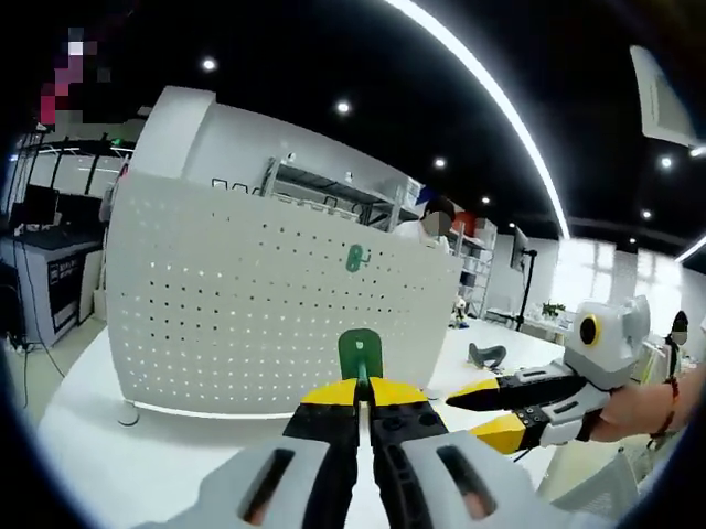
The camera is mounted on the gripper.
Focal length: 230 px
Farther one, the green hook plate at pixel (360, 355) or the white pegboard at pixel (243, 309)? Ranking the green hook plate at pixel (360, 355) and the white pegboard at pixel (243, 309) by depth, the farther comes out as the white pegboard.
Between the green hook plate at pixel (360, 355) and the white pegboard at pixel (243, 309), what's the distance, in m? The actual distance between the green hook plate at pixel (360, 355) and the white pegboard at pixel (243, 309) is close to 0.243 m.
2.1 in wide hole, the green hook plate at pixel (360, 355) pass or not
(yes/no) yes
